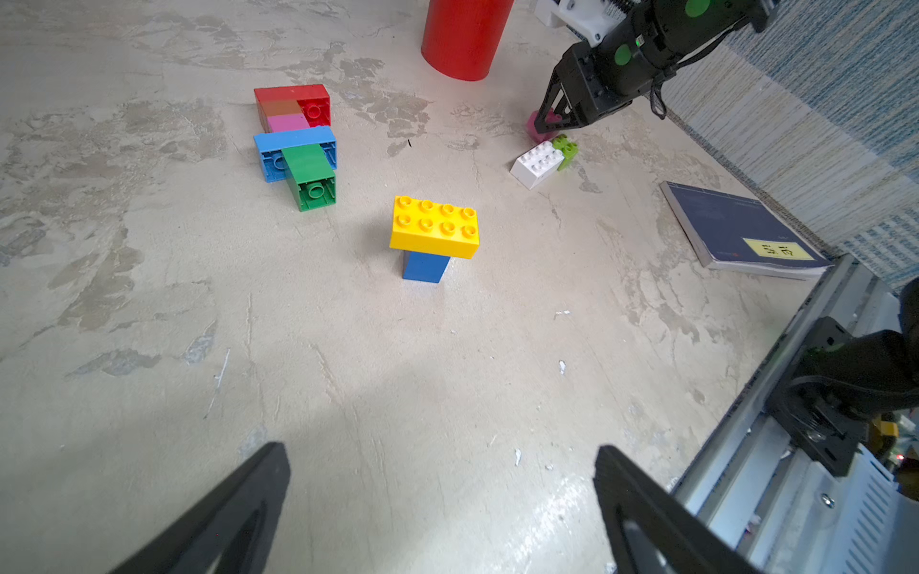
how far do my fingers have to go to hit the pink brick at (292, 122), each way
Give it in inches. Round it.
5 in left, 3 in up, 10 in forward
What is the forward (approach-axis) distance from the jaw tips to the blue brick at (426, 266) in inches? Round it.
7 in
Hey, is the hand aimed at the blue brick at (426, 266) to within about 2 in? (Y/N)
Y
